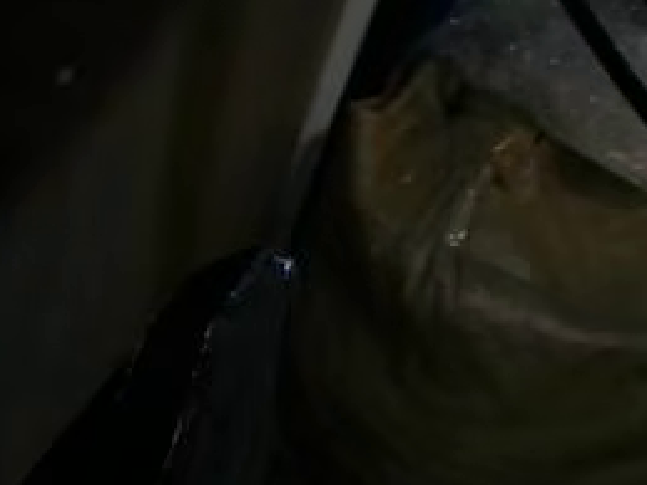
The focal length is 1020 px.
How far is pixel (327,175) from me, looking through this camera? 86.5 centimeters
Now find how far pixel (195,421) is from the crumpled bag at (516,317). 72.4 centimeters
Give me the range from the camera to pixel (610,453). 83.6 centimeters
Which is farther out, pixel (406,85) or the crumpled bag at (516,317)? pixel (406,85)
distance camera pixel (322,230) 85.8 centimeters
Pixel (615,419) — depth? 82.1 centimeters
